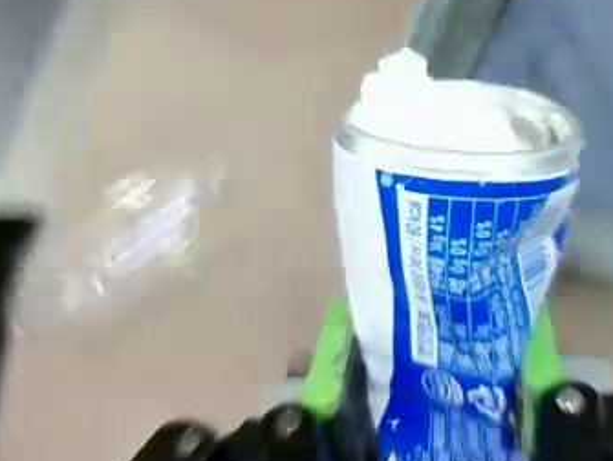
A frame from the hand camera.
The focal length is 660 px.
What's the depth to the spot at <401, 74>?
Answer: Seen from the camera, the spot at <401, 74> lies at a depth of 0.128 m.
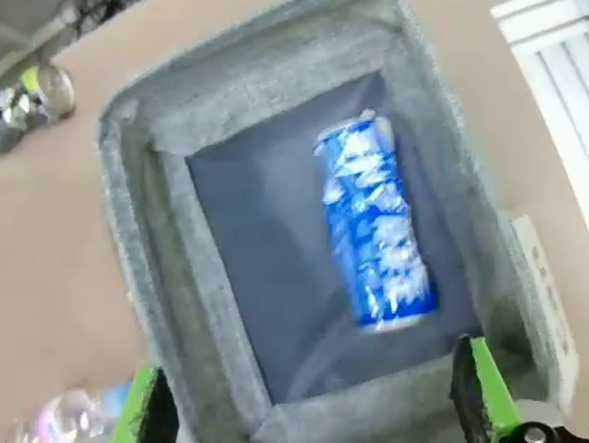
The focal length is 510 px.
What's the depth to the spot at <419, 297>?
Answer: Seen from the camera, the spot at <419, 297> lies at a depth of 0.291 m.
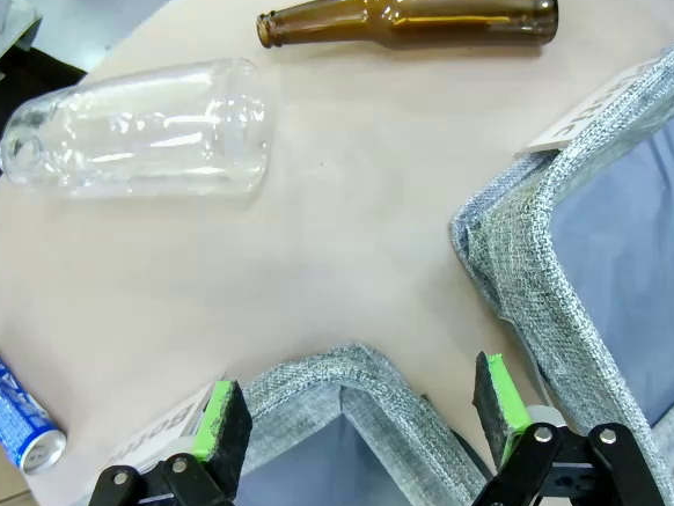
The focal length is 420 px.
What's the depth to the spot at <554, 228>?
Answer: Seen from the camera, the spot at <554, 228> lies at a depth of 0.232 m.
